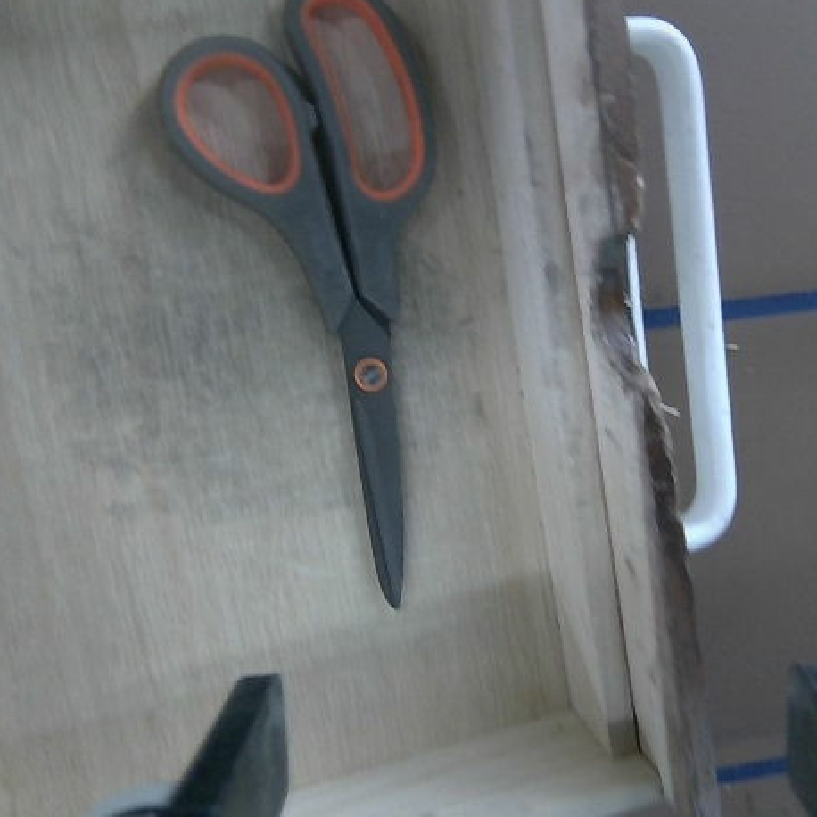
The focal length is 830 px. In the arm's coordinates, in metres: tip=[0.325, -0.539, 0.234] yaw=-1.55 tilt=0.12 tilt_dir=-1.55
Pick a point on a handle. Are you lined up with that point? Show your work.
Handle: at (662, 45)
Going straight down, the gripper lands at: (463, 526)
Error right in the picture ≈ 0.060 m
Error up in the picture ≈ 0.149 m
Picture right, in the arm's axes = (cos(yaw), sin(yaw)) = (cos(-1.55), sin(-1.55)) = (0.021, -1.000)
Picture up, in the arm's axes = (-sin(yaw), cos(yaw)) = (1.000, 0.021)
Move = error right × picture right + error up × picture up = 0.060 × (0.021, -1.000) + 0.149 × (1.000, 0.021) = (0.150, -0.057) m
Goal = tip + move = (0.325, -0.539) + (0.150, -0.057) = (0.475, -0.596) m
Length of the move = √(0.150² + (-0.057)²) = 0.160 m
Lined up (within 0.02 m)? 0.160 ≥ 0.02, so no
